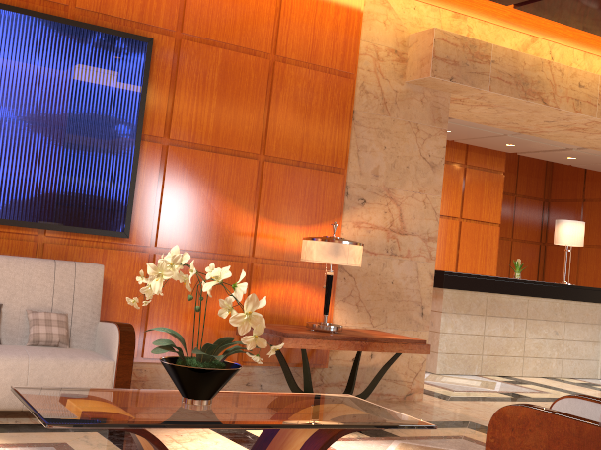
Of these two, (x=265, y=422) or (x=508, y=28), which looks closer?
(x=265, y=422)

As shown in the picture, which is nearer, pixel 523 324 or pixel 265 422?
pixel 265 422

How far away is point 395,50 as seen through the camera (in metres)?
7.50

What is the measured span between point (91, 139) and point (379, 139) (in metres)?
2.52

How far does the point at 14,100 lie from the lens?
5.82 m

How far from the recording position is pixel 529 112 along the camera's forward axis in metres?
8.29

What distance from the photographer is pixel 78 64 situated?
19.8 feet

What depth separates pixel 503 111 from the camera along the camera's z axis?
27.4 feet

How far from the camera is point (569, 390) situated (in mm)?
9601

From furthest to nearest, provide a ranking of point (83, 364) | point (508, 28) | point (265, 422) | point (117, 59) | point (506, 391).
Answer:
point (506, 391), point (508, 28), point (117, 59), point (83, 364), point (265, 422)

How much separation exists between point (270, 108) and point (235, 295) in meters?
3.55

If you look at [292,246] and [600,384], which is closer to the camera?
[292,246]

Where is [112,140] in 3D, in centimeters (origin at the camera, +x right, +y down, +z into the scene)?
(-132, -59, 615)

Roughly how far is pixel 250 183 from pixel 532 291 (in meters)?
4.96

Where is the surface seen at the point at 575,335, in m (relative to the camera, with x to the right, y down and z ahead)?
(3.43, 1.37, 10.91)

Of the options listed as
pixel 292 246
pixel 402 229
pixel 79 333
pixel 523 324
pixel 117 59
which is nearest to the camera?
pixel 79 333

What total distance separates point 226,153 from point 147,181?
2.22 feet

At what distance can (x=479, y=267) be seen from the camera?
13059 millimetres

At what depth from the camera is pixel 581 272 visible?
1518 centimetres

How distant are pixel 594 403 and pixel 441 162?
394cm

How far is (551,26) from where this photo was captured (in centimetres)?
841

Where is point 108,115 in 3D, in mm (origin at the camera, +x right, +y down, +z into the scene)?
(-1351, -767, 6138)

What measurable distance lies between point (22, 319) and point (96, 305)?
489 millimetres
